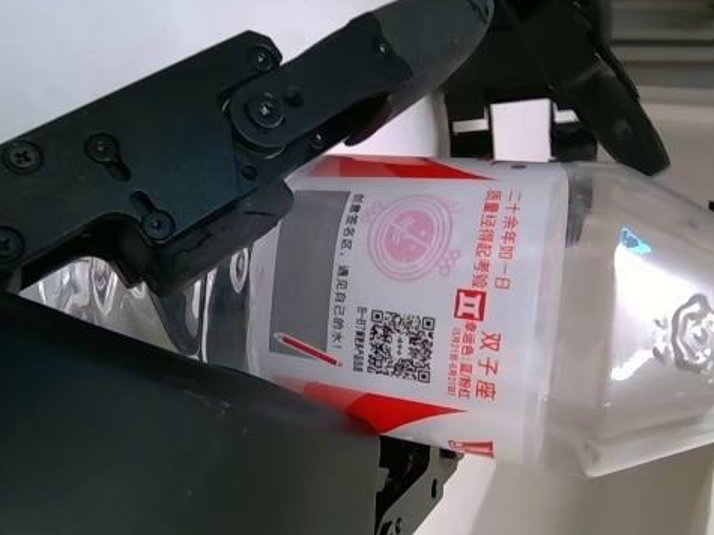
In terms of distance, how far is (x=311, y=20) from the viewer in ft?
0.673

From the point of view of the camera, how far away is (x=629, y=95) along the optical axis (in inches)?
9.01

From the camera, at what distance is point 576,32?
23.0 cm

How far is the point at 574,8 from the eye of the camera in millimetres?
230

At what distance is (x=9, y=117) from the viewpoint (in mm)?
120

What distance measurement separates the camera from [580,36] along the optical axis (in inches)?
9.02

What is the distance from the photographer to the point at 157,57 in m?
0.150
